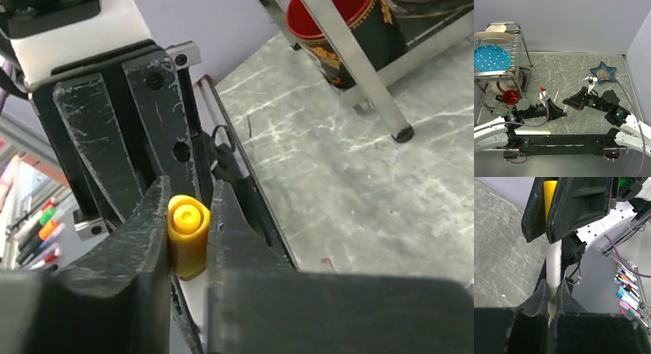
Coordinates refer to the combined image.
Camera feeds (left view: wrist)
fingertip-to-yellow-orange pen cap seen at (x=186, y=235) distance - 4 centimeters
